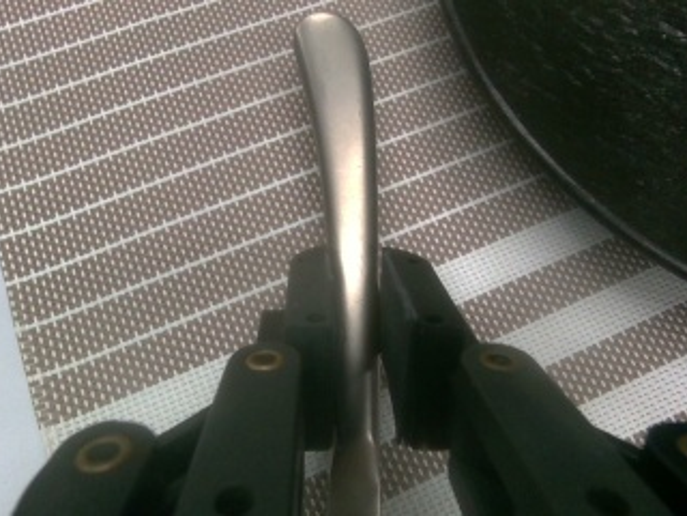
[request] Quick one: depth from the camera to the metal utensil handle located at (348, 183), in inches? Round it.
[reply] 4 inches
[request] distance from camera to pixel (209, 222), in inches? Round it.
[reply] 5 inches
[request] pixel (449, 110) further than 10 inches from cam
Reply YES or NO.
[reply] NO
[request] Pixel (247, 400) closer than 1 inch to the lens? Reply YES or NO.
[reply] NO
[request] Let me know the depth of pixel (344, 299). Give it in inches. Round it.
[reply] 4 inches
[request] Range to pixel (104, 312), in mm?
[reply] 113 millimeters
